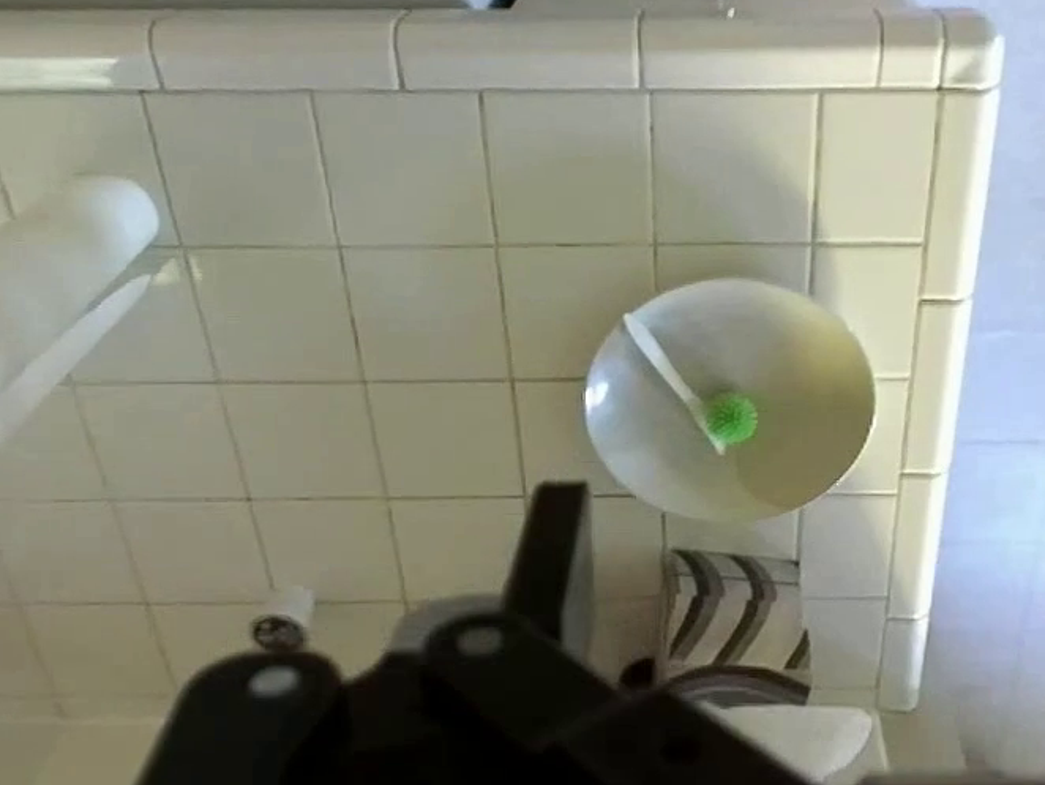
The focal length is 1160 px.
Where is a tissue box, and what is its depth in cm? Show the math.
Position in the image: (734, 640)
Edges: (664, 623), (806, 635)
Span in the image = sqrt((806 - 664)^2 + (635 - 623)^2) = 143 px
Real span: about 11.0 cm
Distance = focal length * real span / span in the image = 1160 * 11.0 / 143 = 89.2 cm
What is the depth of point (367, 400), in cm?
88.3
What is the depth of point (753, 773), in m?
0.089
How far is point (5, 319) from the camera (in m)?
0.641
